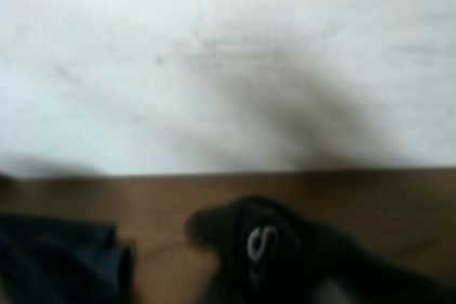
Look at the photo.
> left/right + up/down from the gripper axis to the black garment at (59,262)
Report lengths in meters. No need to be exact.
left 0.16, down 0.12
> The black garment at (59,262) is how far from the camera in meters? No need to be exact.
0.26
